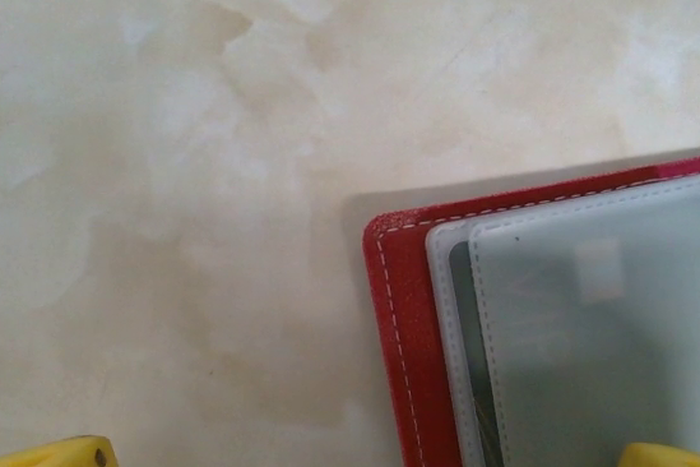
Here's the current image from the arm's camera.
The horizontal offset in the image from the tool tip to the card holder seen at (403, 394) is 0.3 inches right.
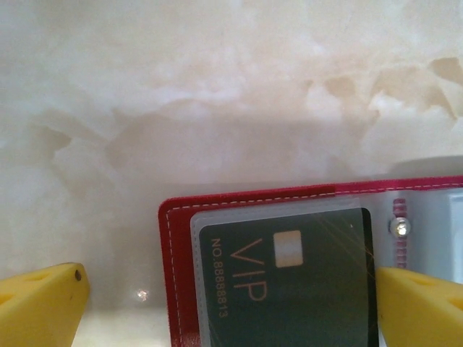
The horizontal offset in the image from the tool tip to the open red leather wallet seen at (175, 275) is 0.7 inches left.
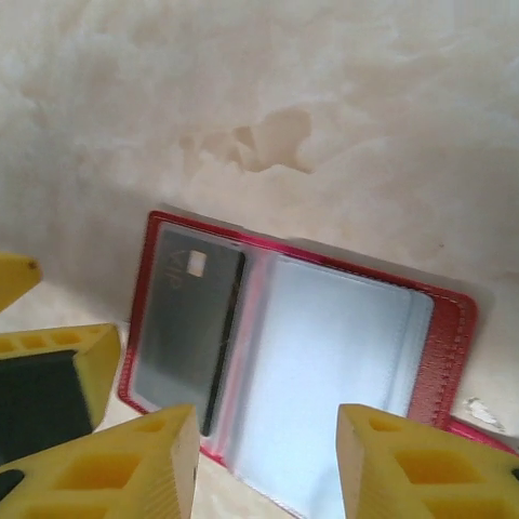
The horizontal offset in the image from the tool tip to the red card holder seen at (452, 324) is 2.4 inches right.
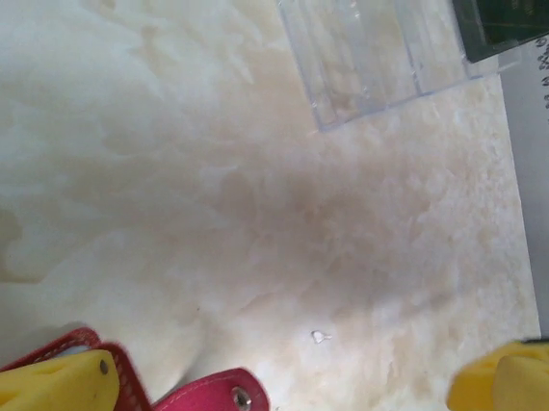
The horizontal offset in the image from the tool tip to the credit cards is 4.7 inches right.
